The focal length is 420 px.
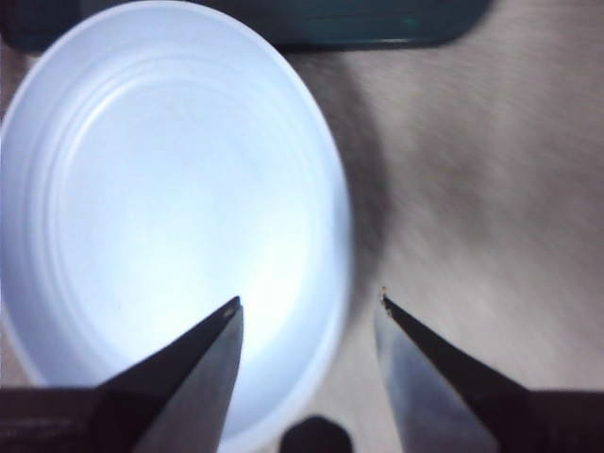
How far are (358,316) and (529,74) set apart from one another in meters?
0.116

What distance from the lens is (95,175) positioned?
228mm

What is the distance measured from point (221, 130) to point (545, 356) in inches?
6.47

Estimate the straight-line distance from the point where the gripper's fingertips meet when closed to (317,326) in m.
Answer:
0.060

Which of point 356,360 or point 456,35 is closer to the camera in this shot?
point 456,35

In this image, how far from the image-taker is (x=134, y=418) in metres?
0.065

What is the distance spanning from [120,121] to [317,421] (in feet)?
0.579

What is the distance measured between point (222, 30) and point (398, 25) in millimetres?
72

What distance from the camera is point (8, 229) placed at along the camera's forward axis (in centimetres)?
21.9

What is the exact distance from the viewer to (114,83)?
21.6cm

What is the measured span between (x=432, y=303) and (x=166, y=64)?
163 millimetres

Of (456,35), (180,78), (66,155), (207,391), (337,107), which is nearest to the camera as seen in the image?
(207,391)

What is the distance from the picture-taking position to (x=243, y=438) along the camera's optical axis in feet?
0.585

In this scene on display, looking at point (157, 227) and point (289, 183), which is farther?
point (157, 227)

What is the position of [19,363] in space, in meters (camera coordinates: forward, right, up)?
(0.259, -0.177, -0.085)

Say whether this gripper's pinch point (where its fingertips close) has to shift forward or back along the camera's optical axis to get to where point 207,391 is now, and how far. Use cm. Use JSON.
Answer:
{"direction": "back", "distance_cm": 2.8}

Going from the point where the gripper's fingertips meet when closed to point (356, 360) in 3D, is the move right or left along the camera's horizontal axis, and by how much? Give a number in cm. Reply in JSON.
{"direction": "right", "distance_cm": 1.9}

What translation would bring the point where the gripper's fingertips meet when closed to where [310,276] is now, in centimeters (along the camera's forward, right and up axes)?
(6.4, -0.1, 0.7)

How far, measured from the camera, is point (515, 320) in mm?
162

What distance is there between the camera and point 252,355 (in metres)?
0.198

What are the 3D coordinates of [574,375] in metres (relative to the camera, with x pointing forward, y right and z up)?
(0.156, 0.097, -0.055)

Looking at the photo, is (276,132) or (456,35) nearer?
(456,35)

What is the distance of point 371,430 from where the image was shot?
18.3cm

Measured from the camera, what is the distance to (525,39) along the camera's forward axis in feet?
0.523

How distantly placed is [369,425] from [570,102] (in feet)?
0.492

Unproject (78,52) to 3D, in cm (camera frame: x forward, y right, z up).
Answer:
(20.3, -11.0, 8.2)

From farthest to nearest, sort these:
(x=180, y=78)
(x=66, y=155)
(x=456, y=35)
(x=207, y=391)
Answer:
1. (x=66, y=155)
2. (x=180, y=78)
3. (x=456, y=35)
4. (x=207, y=391)
